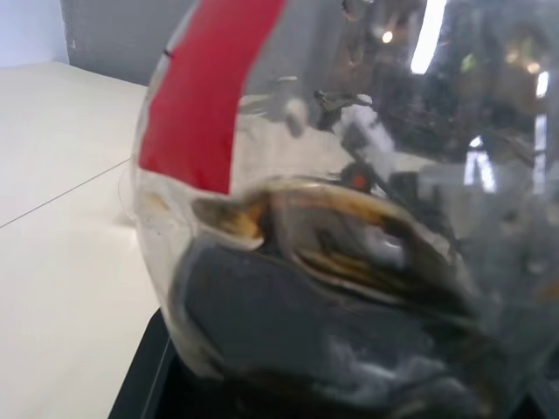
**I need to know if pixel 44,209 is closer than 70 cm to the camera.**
Yep

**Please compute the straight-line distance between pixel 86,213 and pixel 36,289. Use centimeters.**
8.8 cm

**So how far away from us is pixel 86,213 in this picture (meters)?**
0.289 m

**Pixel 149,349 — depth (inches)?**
2.6 in

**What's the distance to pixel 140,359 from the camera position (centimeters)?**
6.4 cm

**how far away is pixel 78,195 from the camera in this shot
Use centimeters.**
30.8 cm

